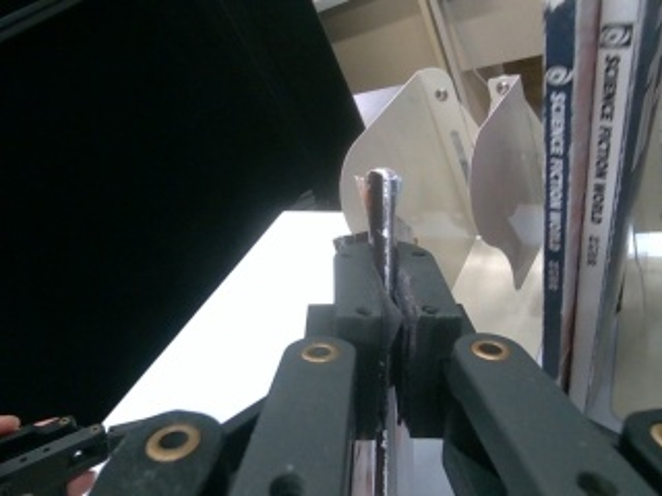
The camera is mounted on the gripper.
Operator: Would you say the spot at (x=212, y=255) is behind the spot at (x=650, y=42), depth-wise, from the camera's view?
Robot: Yes
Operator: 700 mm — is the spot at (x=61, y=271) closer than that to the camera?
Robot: No
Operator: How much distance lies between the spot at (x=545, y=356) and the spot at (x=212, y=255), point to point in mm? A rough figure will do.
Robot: 1426
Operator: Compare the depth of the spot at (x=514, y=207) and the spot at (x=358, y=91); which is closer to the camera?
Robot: spot at (x=514, y=207)
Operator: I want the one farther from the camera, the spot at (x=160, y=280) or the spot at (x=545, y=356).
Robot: spot at (x=160, y=280)
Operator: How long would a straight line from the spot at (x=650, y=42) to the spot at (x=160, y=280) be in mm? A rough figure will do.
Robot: 1405
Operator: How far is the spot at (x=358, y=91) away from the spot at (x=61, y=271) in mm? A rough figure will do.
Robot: 1274
